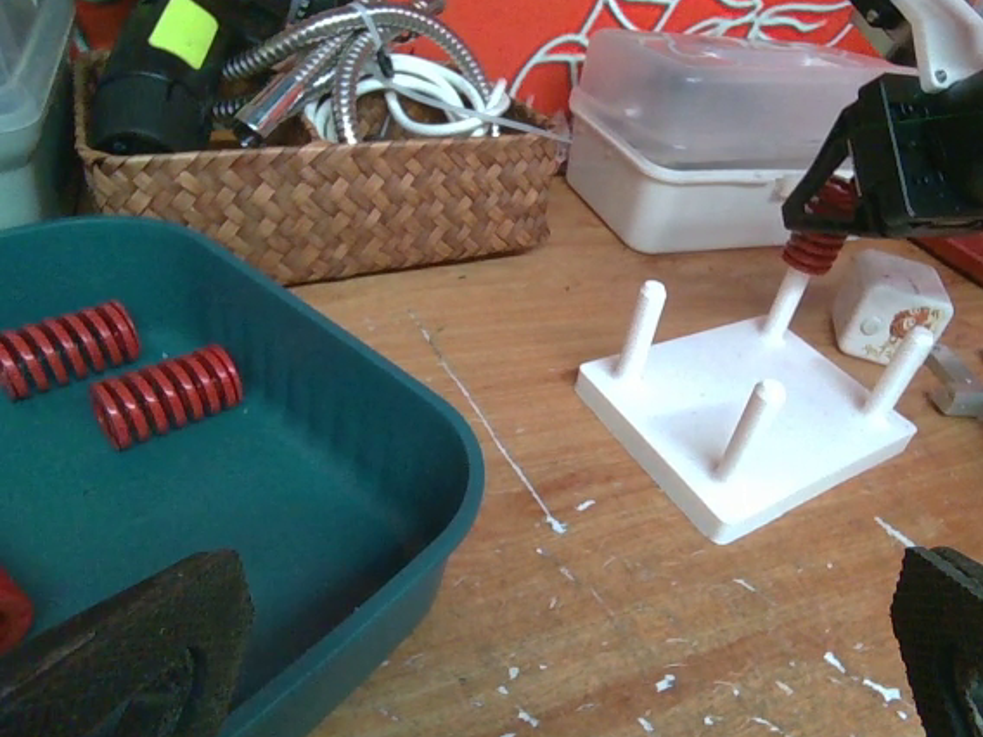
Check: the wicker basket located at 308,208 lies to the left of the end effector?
yes

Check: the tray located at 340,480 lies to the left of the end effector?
yes

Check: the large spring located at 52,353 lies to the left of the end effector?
yes

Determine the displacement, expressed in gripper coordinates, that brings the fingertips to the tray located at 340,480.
The TCP reaches the tray located at 340,480 after a tool-frame translation of 9.9 cm left, 10.5 cm down and 16.3 cm forward.

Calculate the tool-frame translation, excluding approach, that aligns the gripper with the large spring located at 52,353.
The gripper should go 22.3 cm left and 5.5 cm down.

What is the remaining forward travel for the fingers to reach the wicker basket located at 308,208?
29.0 cm or so.

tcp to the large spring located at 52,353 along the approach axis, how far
18.3 cm forward.

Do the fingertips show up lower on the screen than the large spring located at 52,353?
Yes.

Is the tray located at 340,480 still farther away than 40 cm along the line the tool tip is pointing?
no

